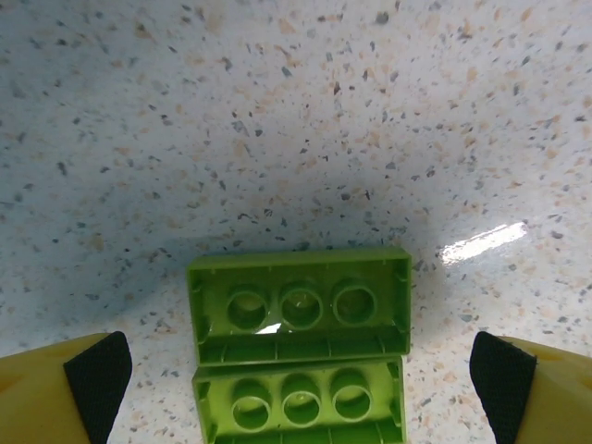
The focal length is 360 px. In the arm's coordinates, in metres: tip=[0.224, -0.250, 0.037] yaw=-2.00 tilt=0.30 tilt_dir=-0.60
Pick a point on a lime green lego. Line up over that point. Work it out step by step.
Lime green lego: at (334, 401)
Where the gripper would land: (298, 328)
Error right in the picture ≈ 0.011 m
Error up in the picture ≈ -0.026 m
Picture right, in the arm's axes = (cos(yaw), sin(yaw)) = (cos(-2.00), sin(-2.00)) = (-0.416, -0.909)
Picture up, in the arm's axes = (-sin(yaw), cos(yaw)) = (0.909, -0.416)
Move = error right × picture right + error up × picture up = 0.011 × (-0.416, -0.909) + (-0.026) × (0.909, -0.416) = (-0.028, 0.001) m
Goal = tip + move = (0.224, -0.250) + (-0.028, 0.001) = (0.196, -0.249) m
Length of the move = √((-0.028)² + 0.001²) = 0.028 m
Already lined up (within 0.02 m)? 0.028 ≥ 0.02, so no
